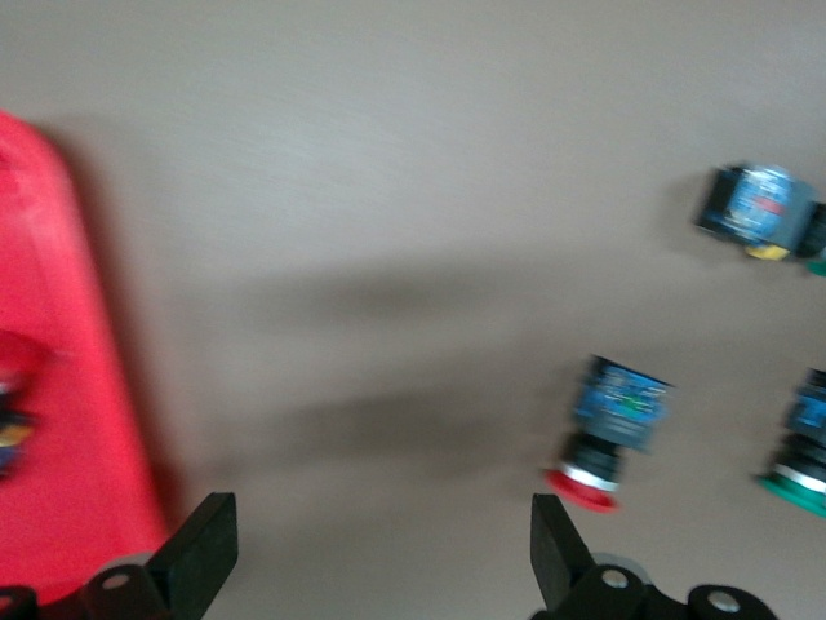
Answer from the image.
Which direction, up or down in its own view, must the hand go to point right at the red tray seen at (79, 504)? down
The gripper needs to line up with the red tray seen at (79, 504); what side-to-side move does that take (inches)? 6.8 left
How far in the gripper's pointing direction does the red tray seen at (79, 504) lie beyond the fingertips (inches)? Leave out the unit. 3.9
